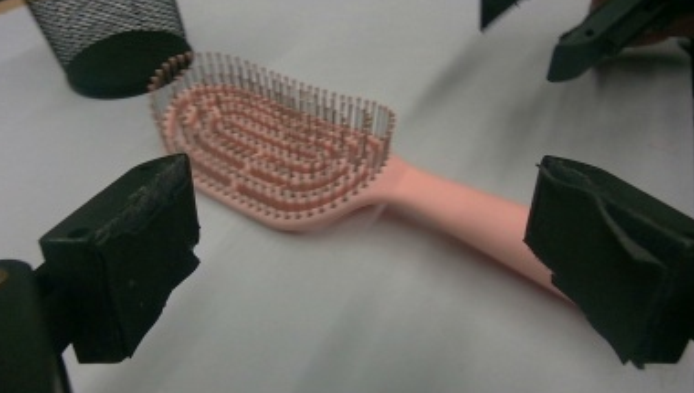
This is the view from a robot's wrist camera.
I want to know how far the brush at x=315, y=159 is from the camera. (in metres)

0.187

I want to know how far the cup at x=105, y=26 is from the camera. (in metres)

0.216

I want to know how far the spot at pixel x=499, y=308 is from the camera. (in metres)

0.149

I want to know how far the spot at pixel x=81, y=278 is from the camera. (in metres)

0.062

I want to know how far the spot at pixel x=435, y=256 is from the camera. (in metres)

0.164

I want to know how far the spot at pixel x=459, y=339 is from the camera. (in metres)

0.140

